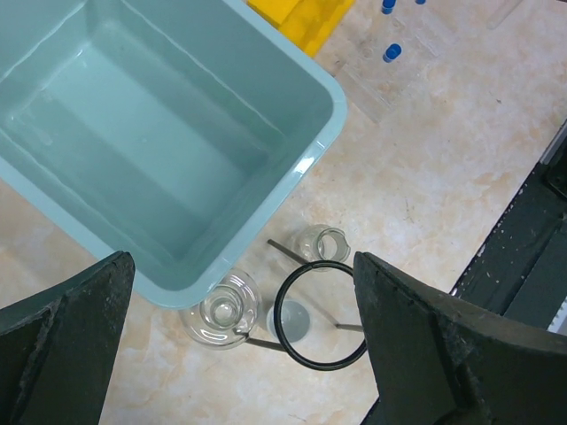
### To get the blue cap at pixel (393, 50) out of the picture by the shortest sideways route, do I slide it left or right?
right

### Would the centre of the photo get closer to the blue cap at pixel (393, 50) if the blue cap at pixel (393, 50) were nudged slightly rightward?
no

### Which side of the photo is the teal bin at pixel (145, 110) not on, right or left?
right

